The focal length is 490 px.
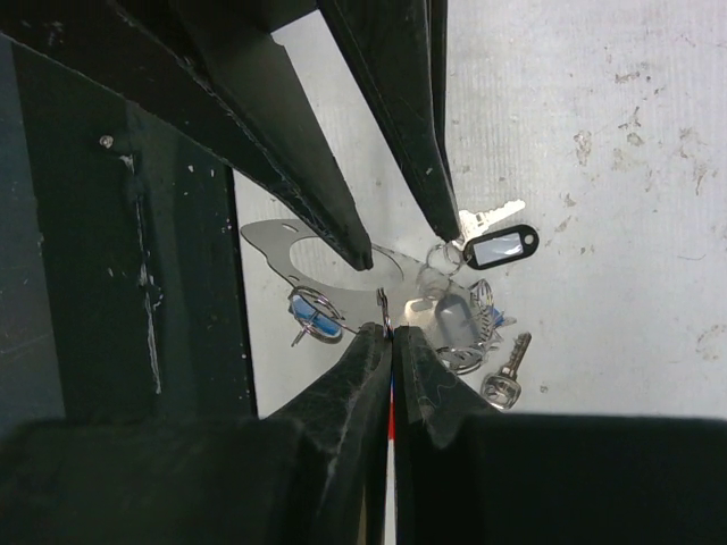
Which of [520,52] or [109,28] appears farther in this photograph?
[520,52]

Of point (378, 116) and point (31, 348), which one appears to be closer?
point (378, 116)

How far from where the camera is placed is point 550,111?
0.983 feet

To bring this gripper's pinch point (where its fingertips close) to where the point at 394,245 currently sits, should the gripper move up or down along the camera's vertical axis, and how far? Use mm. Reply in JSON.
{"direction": "up", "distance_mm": 35}

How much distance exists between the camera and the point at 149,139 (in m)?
0.33

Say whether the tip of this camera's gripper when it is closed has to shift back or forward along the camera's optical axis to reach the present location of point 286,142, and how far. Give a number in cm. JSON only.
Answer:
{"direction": "back", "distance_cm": 3.0}

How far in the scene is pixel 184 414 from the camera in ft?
1.14

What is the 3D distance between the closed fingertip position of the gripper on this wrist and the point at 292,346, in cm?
19.7

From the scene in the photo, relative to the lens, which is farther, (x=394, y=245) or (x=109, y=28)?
(x=394, y=245)

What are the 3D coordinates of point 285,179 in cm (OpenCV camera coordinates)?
(-1.9, -2.3, 12.2)

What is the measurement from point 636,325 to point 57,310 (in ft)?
1.27

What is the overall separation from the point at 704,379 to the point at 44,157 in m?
0.46

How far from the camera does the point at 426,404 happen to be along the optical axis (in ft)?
0.27

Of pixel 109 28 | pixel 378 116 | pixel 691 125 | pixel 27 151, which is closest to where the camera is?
pixel 109 28

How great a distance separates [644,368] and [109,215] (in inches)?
14.46

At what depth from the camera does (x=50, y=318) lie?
35.3 cm

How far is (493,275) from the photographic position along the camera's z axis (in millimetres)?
314

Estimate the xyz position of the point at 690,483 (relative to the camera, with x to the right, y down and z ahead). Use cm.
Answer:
(2.1, 1.3, 3.0)

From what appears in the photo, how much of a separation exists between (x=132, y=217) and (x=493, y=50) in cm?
25.8

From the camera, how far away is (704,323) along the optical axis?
299mm

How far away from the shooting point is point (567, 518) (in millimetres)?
29

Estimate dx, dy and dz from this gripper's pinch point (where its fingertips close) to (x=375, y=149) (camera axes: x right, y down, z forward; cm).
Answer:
(0.0, -9.7, 16.7)

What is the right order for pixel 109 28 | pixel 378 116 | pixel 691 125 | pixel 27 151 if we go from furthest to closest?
pixel 27 151
pixel 691 125
pixel 378 116
pixel 109 28

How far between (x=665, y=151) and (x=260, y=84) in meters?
0.28

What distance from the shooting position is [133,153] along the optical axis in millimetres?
335

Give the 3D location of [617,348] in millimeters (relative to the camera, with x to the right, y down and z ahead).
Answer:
(165, 49, 308)

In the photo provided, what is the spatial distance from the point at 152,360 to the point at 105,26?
29.4cm
